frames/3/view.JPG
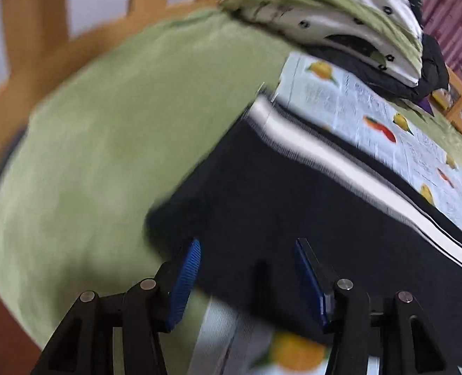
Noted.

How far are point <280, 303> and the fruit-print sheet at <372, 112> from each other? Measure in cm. 41.7 cm
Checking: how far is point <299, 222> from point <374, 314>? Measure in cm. 11.4 cm
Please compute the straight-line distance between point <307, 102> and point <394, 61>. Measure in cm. 37.6 cm
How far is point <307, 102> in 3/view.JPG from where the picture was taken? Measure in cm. 30.1 cm
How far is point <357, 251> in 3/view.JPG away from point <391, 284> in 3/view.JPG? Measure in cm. 5.5 cm
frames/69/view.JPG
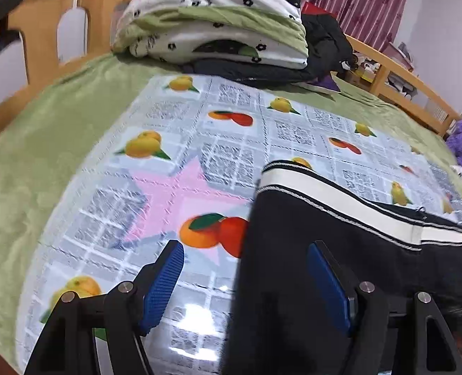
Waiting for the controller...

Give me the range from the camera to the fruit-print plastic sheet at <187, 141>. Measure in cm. 32.2 cm
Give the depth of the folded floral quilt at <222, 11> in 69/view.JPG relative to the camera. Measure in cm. 41.8 cm
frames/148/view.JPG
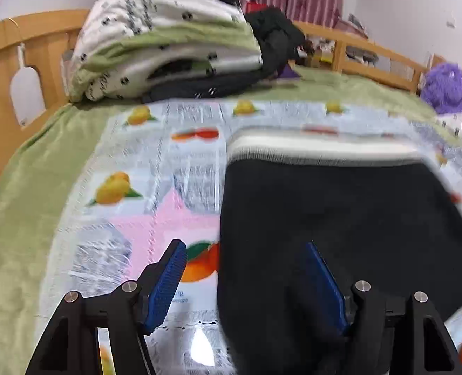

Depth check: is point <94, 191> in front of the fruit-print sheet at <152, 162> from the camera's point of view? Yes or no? yes
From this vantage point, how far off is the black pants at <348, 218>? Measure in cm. 18.0 cm
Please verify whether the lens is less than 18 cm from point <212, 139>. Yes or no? no
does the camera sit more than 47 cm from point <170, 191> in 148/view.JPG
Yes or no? no
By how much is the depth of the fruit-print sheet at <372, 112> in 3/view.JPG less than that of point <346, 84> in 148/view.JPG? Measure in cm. 42.3 cm
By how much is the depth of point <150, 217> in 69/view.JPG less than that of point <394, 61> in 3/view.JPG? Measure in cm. 15.1 cm
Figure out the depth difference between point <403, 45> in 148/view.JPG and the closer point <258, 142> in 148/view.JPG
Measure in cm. 85.3 cm
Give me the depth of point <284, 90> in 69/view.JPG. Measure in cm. 59.0 cm
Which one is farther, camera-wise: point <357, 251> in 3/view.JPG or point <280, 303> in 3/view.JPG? point <357, 251> in 3/view.JPG
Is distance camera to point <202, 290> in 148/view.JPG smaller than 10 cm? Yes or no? no
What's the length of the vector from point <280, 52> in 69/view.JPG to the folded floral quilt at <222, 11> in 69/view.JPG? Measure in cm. 19.9 cm
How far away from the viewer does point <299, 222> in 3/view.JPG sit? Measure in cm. 16.9 cm
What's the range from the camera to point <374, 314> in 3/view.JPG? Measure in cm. 5.7 cm
